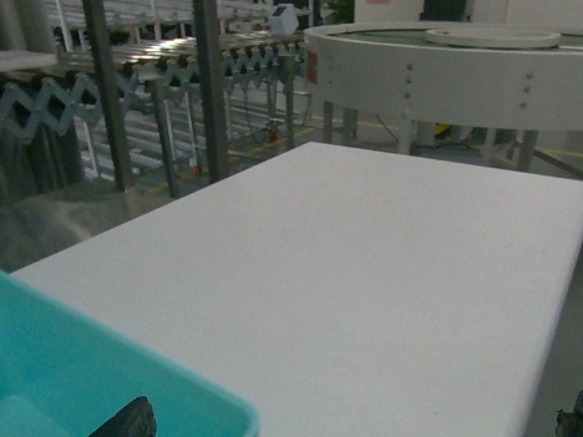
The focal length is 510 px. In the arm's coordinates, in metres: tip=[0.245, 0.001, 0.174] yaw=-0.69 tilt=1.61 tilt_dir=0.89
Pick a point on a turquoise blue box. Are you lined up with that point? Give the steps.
Turquoise blue box: at (123, 343)
Where the gripper would land if lowered straight down: below the image
Error right in the image: about -0.099 m
Error up in the image: about 0.113 m
Image right, in the arm's axes = (cos(yaw), sin(yaw)) = (cos(-0.69), sin(-0.69)) = (0.771, -0.637)
Image up, in the arm's axes = (-sin(yaw), cos(yaw)) = (0.637, 0.771)
Move = error right * image right + error up * image up = -0.099 * (0.771, -0.637) + 0.113 * (0.637, 0.771) = (-0.004, 0.150) m
New position = tip + move = (0.245, 0.001) + (-0.004, 0.150) = (0.241, 0.151) m
Distance to move = sqrt((-0.004)^2 + 0.150^2) = 0.150 m
Lined up (within 0.02 m)? 0.150 >= 0.02, so no
